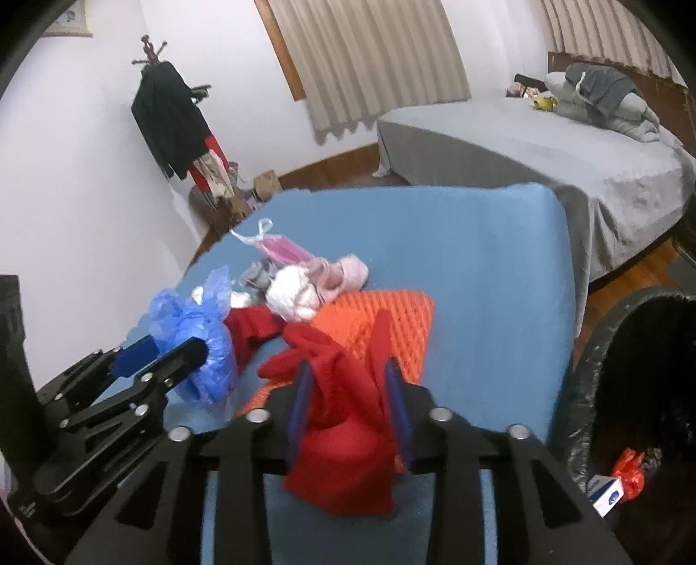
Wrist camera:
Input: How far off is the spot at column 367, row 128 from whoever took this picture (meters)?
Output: ~2.11 m.
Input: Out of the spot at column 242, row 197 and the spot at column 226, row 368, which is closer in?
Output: The spot at column 226, row 368.
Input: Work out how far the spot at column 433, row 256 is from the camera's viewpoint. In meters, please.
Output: ~0.28 m.
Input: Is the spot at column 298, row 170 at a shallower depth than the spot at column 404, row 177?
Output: No.
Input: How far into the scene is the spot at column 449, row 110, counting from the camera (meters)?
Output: ~1.27 m.
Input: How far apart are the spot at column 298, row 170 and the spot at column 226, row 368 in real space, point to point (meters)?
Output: ~2.44 m.
